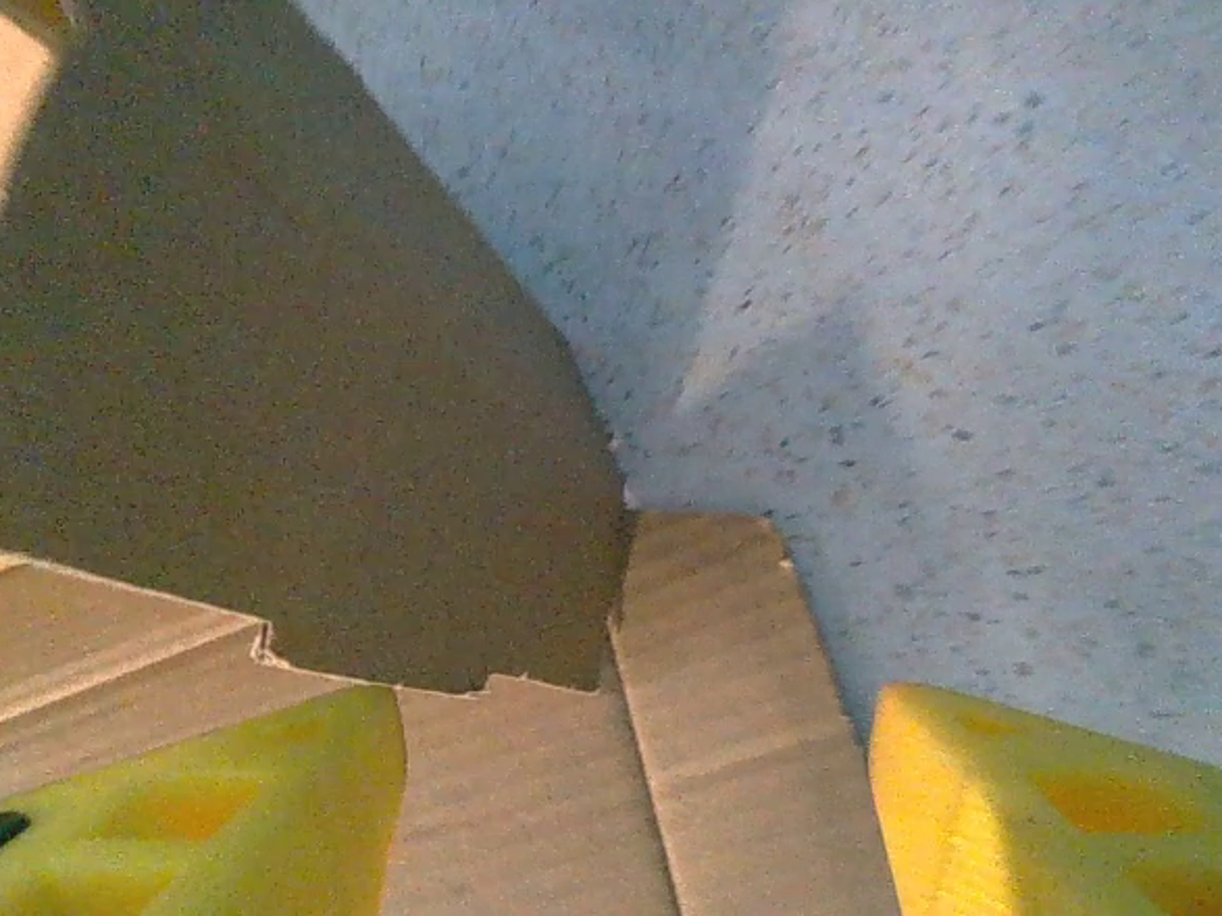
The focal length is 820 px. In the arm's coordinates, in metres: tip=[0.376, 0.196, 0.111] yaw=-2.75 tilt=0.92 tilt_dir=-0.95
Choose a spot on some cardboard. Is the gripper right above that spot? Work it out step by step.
Cardboard: pixel (696, 785)
Spot straight below the gripper: (762, 756)
Offset right in the picture ≈ -0.014 m
Offset up in the picture ≈ -0.006 m
Picture right, in the arm's axes = (cos(yaw), sin(yaw)) = (cos(-2.75), sin(-2.75)) = (-0.924, -0.382)
Picture up, in the arm's axes = (-sin(yaw), cos(yaw)) = (0.382, -0.924)
Move = offset right × picture right + offset up × picture up = -0.014 × (-0.924, -0.382) + (-0.006) × (0.382, -0.924) = (0.011, 0.011) m
Target = tip + move = (0.376, 0.196) + (0.011, 0.011) = (0.387, 0.207) m
Distance to move = √(0.011² + 0.011²) = 0.016 m
Lined up (within 0.02 m)? 0.016 < 0.02, so yes
